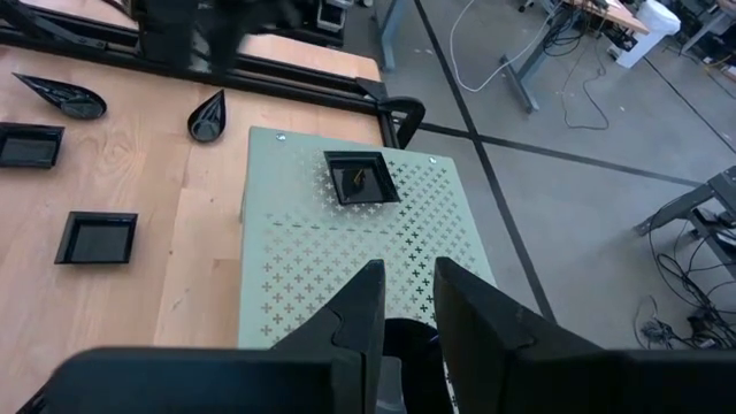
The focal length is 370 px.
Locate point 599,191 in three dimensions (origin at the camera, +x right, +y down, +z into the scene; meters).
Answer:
(1.531, -0.124, 2.456)

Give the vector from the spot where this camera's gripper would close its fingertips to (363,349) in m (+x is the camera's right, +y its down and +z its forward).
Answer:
(-0.011, 0.003, -0.050)

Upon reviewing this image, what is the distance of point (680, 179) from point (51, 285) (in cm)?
385.8

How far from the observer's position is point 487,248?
5.872 ft

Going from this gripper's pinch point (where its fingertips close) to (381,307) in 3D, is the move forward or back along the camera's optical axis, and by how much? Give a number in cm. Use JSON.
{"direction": "back", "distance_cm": 2.9}

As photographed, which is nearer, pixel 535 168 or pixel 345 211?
pixel 345 211

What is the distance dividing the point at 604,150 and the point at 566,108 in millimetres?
455

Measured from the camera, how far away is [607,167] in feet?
8.79

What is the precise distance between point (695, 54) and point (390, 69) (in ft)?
18.16

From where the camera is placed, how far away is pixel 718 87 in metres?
4.91

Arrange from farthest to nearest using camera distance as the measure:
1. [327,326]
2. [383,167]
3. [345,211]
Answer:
[383,167] → [345,211] → [327,326]

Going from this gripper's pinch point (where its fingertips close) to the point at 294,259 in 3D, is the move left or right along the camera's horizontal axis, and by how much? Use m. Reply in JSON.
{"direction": "left", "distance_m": 0.069}

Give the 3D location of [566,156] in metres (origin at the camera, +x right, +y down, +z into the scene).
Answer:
(1.363, -0.368, 2.560)

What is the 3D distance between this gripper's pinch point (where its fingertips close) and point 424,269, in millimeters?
233

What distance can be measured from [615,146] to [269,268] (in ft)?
11.03

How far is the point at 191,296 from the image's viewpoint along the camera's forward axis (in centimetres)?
39.8

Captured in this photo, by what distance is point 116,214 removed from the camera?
1.326ft

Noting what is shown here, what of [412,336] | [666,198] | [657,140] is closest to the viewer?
[412,336]

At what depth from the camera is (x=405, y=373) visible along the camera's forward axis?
0.866ft

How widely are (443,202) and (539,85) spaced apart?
3166 mm

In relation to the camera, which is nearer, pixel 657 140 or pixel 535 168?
pixel 535 168

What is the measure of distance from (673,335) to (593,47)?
3.48 metres

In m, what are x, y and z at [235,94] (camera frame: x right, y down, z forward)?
(-0.215, -0.185, 0.595)

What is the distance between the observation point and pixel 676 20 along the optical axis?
3.51 metres

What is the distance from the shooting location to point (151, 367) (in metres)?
0.04

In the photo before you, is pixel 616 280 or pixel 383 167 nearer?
pixel 383 167

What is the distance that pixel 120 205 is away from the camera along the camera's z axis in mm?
427
